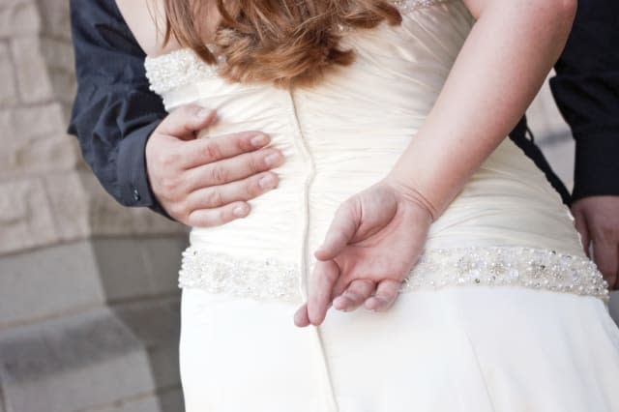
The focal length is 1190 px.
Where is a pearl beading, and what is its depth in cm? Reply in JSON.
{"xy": [419, 279], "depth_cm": 118.4}
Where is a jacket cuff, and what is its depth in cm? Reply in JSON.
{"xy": [136, 171], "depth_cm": 152.3}
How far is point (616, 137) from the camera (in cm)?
157.0
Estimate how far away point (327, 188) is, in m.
1.261
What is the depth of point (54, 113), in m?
2.160
